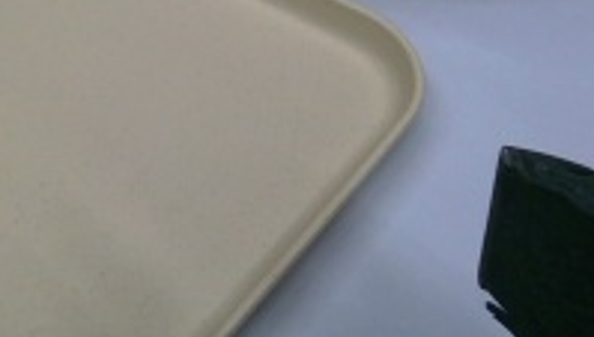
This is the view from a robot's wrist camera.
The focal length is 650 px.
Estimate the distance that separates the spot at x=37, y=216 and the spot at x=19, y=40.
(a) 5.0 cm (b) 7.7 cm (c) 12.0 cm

(b) 7.7 cm

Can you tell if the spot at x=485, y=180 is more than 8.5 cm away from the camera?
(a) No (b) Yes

(b) Yes

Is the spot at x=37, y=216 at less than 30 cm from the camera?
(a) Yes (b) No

(a) Yes

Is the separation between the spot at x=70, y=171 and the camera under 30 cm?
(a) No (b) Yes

(b) Yes

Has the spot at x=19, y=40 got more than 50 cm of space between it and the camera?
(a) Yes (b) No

(b) No

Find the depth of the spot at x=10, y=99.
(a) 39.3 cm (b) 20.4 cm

(b) 20.4 cm

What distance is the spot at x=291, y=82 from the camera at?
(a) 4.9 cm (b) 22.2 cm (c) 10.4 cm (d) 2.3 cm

(b) 22.2 cm

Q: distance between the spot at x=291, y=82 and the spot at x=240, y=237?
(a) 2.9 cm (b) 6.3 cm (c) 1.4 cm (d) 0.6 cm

(b) 6.3 cm

